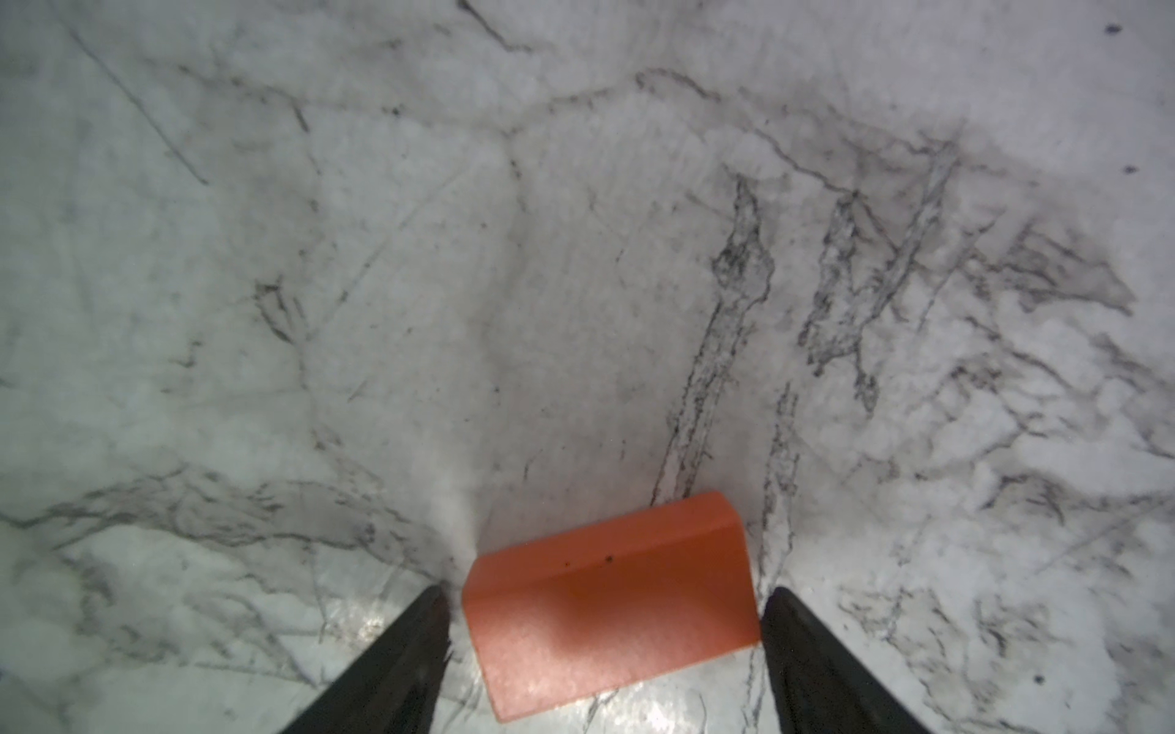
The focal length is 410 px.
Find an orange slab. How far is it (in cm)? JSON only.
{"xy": [614, 602], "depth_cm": 8.8}
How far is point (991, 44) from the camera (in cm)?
9.2
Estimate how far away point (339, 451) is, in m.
0.091
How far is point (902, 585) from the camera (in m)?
0.110
